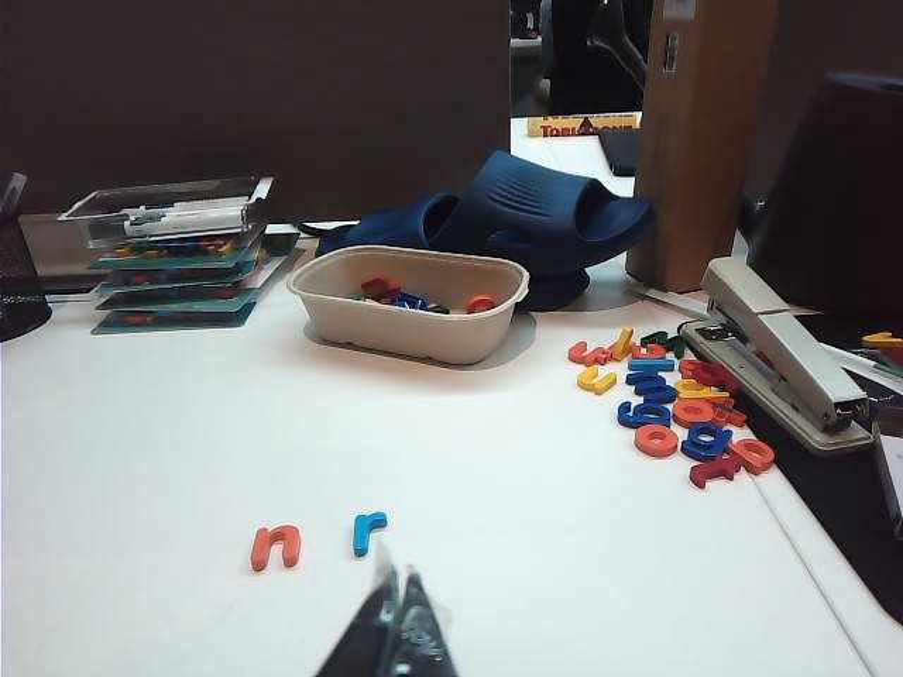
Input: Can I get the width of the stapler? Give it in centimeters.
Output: About 5.1cm.
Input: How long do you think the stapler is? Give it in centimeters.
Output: About 14.4cm.
